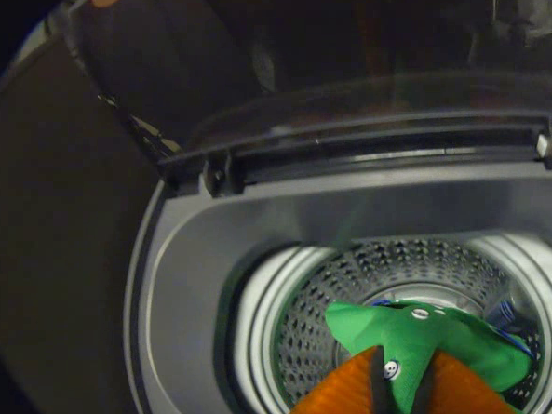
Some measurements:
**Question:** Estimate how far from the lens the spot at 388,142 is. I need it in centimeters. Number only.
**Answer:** 20.1

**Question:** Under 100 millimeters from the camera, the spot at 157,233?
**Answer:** no

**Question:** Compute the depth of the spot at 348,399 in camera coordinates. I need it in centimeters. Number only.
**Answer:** 8.6

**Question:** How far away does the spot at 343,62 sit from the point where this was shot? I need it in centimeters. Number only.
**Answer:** 16.7

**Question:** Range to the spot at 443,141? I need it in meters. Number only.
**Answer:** 0.185

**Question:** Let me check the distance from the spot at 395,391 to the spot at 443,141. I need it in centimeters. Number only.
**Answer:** 18.6

